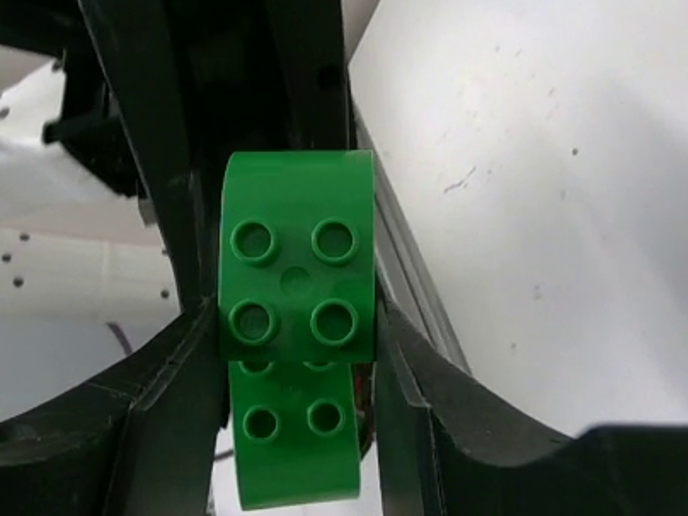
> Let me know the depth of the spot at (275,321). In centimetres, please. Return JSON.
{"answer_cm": 13.2}
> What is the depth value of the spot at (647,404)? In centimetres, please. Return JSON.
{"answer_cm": 34.9}
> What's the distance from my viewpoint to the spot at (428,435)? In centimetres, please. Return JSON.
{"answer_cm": 7.6}
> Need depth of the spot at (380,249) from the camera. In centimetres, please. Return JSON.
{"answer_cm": 60.8}
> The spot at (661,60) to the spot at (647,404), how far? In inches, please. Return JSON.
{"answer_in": 7.3}
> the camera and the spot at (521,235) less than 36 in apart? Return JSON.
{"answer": true}
